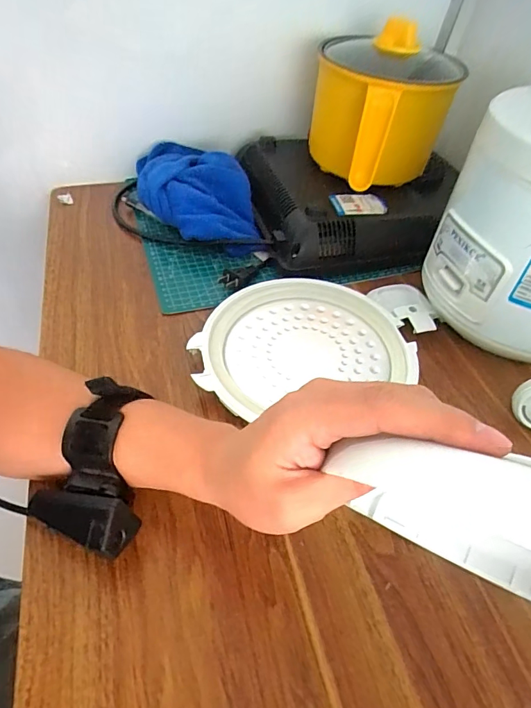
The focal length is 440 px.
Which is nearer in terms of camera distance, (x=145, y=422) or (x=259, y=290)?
(x=145, y=422)

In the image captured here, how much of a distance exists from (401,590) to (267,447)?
0.173 m

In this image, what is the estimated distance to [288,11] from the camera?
0.416 m

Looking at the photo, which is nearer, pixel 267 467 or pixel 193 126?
pixel 267 467

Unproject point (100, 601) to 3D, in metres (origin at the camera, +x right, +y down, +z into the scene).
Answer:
(-0.106, 0.158, 0.282)

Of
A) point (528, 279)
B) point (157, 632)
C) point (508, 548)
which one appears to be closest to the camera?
point (157, 632)

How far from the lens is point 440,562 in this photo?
1.034ft

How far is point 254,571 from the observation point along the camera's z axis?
30.1 centimetres

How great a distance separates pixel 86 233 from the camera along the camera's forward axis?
55.9cm

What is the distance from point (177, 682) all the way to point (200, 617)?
35 millimetres

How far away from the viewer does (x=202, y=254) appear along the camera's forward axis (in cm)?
52.4

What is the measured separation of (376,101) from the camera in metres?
0.456

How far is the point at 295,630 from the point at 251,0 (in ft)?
1.560

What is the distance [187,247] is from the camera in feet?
1.725

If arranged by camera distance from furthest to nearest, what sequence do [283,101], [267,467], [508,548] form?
[283,101] → [508,548] → [267,467]

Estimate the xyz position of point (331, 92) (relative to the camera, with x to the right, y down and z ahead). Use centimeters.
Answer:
(7.6, -30.3, 50.9)

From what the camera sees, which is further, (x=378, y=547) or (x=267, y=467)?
(x=378, y=547)

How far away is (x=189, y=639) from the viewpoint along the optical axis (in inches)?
10.74

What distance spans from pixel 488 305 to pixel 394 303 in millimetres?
102

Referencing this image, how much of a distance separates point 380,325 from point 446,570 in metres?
0.229

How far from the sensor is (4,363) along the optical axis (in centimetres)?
31.9

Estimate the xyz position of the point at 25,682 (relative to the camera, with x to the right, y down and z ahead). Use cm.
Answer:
(-13.7, 18.8, 25.2)

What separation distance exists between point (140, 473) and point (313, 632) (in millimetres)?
150
